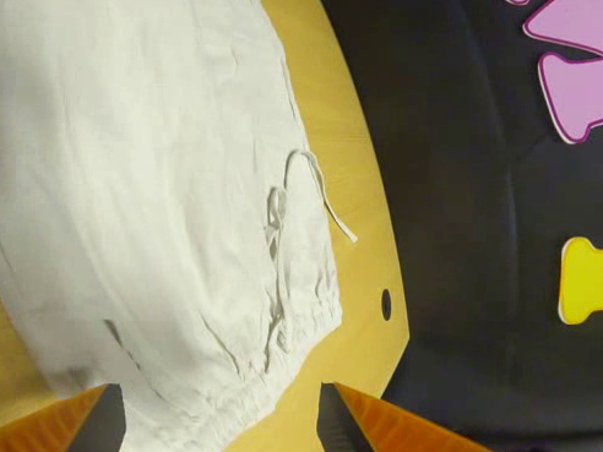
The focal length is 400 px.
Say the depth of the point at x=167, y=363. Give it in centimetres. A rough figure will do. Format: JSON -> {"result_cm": 20}
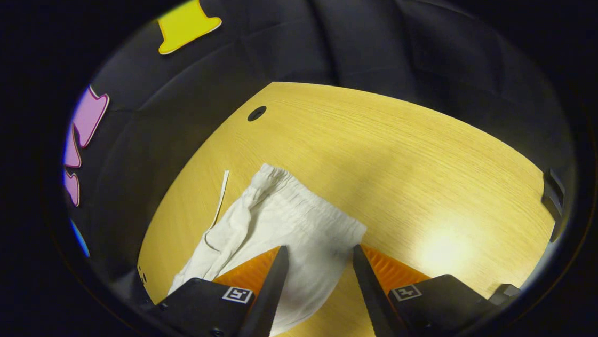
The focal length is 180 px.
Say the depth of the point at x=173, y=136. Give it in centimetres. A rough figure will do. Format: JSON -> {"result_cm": 37}
